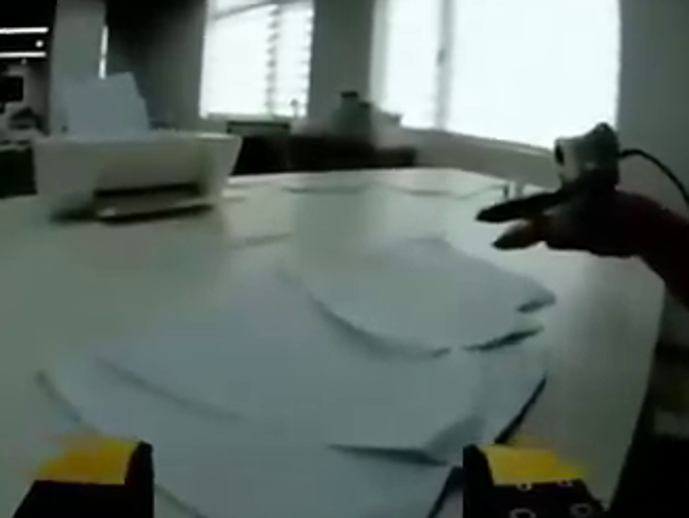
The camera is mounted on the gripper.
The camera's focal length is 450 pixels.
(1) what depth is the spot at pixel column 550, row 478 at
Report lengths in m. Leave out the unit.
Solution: 0.087
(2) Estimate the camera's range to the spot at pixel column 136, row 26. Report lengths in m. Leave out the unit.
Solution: 5.355
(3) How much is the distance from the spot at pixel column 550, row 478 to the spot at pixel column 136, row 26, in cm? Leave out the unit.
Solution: 699.3
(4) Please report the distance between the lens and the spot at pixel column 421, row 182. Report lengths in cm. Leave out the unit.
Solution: 152.1
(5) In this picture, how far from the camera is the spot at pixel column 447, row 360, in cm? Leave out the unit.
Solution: 37.3
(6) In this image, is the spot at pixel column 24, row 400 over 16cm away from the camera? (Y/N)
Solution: Y.
